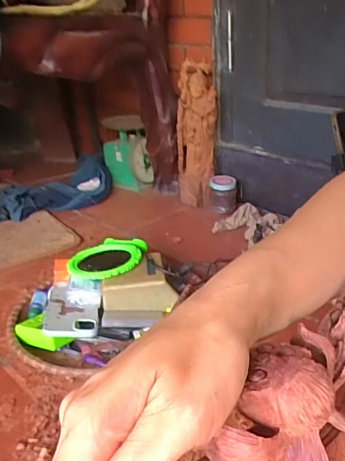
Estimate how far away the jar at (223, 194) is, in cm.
125.8
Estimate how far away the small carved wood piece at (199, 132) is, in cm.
123.9
